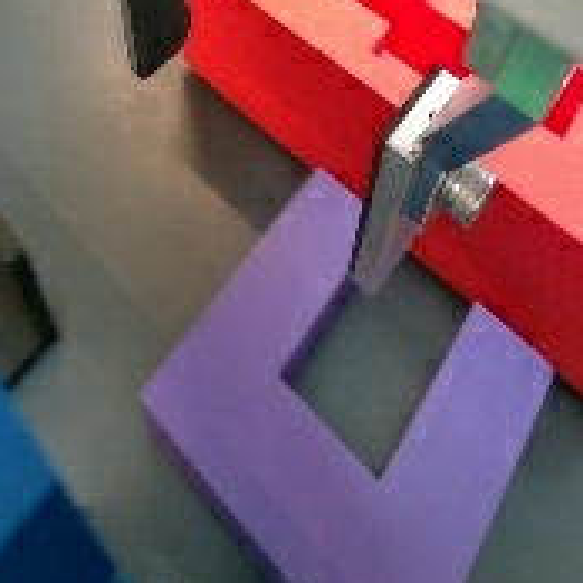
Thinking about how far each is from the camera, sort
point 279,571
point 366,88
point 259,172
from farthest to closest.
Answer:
point 259,172, point 366,88, point 279,571

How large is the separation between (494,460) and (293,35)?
0.14m

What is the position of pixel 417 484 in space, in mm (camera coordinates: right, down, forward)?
(38, 44, 167)

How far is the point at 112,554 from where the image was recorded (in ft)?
0.57

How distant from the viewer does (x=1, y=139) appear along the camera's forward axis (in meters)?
0.24

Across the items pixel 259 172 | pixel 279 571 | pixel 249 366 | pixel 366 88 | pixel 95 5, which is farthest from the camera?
pixel 95 5

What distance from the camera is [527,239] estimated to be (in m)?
0.19

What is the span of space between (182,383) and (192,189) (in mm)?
90

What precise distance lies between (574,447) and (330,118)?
133mm

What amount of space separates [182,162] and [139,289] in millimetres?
55

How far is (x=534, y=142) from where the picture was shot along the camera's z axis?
196mm

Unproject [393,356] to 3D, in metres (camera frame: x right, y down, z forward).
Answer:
(0.040, 0.019, 0.217)

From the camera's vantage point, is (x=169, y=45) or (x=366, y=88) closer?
(x=169, y=45)

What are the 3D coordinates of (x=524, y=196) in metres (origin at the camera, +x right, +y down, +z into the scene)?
(0.078, -0.025, 0.185)

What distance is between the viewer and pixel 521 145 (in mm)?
195

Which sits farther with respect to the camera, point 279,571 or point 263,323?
point 263,323

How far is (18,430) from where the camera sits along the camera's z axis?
8.8 cm

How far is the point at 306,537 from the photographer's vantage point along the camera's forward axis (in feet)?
0.51

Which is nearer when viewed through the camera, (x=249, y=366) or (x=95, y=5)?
(x=249, y=366)

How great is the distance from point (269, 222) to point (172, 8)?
0.09 metres

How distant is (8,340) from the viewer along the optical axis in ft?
0.63

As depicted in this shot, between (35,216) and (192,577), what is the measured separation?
0.14m

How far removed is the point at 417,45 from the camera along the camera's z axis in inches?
9.99
